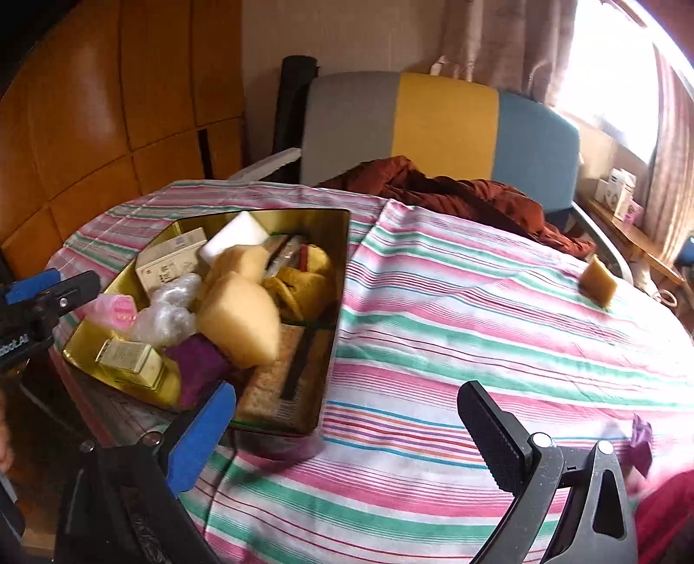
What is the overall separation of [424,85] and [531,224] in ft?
2.216

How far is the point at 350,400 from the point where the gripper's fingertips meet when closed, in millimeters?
76

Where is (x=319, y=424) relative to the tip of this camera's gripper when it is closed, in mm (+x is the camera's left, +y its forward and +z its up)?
(15, 3, -28)

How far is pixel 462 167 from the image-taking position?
81.1cm

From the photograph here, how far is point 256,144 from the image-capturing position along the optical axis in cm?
128.3

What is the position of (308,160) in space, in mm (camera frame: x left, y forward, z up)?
(156, 995, 597)

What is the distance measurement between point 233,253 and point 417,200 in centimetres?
42.6

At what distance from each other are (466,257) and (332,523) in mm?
356

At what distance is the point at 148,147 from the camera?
2.304 ft

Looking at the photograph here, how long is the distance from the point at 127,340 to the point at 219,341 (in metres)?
0.137

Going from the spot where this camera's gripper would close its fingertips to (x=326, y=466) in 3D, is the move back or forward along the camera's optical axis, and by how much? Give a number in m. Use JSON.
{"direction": "forward", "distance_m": 0.025}

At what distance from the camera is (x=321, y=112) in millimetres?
878

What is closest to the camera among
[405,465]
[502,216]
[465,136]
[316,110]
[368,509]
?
[368,509]

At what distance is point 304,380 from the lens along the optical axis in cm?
17.7

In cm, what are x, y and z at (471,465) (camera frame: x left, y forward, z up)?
(-9.1, 15.1, -11.8)

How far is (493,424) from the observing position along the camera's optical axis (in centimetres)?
7.5

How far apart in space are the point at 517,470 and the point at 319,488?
0.433 ft

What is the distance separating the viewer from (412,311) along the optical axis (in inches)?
10.39

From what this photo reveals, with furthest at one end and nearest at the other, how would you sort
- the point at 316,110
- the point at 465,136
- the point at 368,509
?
1. the point at 316,110
2. the point at 465,136
3. the point at 368,509

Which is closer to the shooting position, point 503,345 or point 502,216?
point 503,345

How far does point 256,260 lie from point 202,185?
1.843ft

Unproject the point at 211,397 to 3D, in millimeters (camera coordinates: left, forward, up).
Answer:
(52, 89, -36)

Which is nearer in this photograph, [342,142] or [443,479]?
[443,479]

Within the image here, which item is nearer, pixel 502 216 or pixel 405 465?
pixel 405 465

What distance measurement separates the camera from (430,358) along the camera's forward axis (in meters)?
0.224

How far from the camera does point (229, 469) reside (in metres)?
0.149

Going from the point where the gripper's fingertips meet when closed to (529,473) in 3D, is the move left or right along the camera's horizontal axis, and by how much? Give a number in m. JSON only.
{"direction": "right", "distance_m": 0.052}
